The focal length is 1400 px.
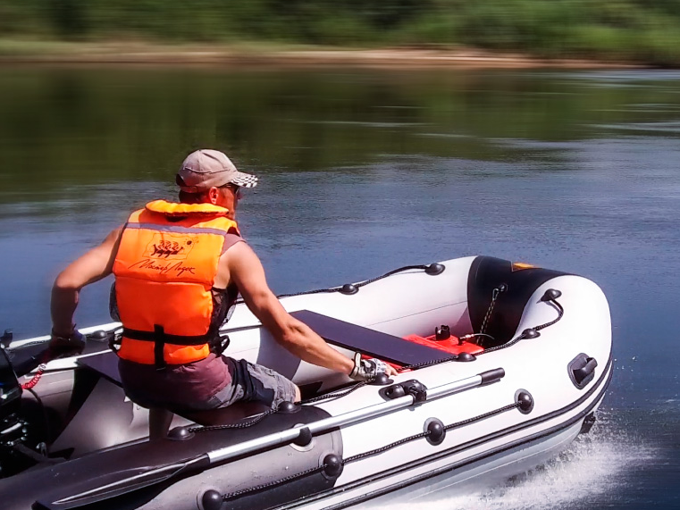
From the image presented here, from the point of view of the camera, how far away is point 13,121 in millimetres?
19664

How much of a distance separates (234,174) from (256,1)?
38171 mm

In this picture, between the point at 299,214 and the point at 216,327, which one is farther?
the point at 299,214

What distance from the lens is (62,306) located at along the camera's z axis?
439cm

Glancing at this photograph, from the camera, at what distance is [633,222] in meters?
11.4

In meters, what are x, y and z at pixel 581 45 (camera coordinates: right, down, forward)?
(7.20, -6.24, 41.49)

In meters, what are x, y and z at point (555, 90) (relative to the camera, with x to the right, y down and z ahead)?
(4.56, -3.48, 29.47)

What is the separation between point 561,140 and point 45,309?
11.4 m

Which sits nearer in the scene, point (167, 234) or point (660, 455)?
point (167, 234)

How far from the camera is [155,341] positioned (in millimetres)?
4189

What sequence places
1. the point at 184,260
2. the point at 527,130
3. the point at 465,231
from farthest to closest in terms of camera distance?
the point at 527,130, the point at 465,231, the point at 184,260

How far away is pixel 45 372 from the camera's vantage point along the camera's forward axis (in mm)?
4947

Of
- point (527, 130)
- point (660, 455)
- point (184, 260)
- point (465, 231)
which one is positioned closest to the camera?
point (184, 260)

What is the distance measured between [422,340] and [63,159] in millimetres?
9699

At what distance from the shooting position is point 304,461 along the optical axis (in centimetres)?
460

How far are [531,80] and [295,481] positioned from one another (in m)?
29.3

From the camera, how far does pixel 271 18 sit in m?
41.4

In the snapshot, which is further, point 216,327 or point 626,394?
point 626,394

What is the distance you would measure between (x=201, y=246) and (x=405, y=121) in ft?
55.7

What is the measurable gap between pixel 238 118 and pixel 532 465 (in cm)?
1572

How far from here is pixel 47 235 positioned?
34.5 feet

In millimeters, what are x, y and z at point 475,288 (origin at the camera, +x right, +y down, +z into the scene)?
(646, 161, 6637)

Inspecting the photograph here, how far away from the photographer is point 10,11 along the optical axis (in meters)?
37.1
